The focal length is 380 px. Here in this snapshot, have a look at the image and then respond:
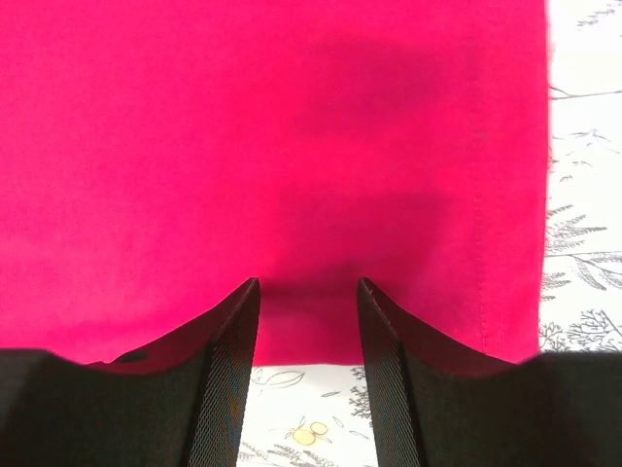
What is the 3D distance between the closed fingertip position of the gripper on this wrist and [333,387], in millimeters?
57

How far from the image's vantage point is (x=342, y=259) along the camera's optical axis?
0.147m

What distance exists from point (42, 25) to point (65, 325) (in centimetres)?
12.6

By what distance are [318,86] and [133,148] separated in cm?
7.5

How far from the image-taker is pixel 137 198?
15.3cm

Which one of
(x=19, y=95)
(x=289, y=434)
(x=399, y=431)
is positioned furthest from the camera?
(x=289, y=434)

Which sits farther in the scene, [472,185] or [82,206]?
[82,206]

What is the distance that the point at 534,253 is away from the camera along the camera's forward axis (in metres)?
0.133

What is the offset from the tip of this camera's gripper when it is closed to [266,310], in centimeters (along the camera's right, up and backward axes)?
(-1.7, -1.1, -1.2)

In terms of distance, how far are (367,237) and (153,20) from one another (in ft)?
0.349

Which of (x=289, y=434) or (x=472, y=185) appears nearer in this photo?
(x=472, y=185)

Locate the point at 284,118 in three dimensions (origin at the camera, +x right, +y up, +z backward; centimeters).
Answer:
(-0.9, 4.2, -13.3)

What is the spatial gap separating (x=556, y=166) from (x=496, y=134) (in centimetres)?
2.2

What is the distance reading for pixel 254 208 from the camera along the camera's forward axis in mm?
146

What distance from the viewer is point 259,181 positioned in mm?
142

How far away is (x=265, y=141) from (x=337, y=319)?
0.250 feet

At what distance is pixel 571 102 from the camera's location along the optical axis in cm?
11.5

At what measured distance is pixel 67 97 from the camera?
144 millimetres

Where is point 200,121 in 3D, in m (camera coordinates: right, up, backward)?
(-0.040, 0.042, -0.138)

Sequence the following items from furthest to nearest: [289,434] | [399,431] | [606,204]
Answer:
[289,434] → [606,204] → [399,431]

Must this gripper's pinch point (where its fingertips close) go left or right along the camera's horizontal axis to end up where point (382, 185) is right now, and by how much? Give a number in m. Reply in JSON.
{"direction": "right", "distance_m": 0.026}

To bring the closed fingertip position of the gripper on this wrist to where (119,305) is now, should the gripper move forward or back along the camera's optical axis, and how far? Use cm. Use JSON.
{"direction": "forward", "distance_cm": 2.1}

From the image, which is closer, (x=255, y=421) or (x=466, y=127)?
(x=466, y=127)

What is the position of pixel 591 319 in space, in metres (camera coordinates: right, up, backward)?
(0.102, -0.030, -0.138)

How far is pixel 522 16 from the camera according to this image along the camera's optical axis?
10.9 cm

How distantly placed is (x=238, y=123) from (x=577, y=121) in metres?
0.110

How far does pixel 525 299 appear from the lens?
0.456 ft
